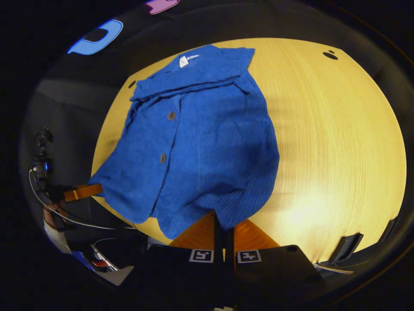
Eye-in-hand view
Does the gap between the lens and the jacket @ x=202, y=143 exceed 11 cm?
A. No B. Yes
B.
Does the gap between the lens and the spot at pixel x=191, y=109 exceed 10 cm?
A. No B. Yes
B.
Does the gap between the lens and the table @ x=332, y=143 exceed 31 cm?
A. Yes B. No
B.
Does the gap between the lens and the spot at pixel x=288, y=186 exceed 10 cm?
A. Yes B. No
A.
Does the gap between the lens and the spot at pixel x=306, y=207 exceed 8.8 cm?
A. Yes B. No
A.
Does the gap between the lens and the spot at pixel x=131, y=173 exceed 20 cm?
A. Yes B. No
A.
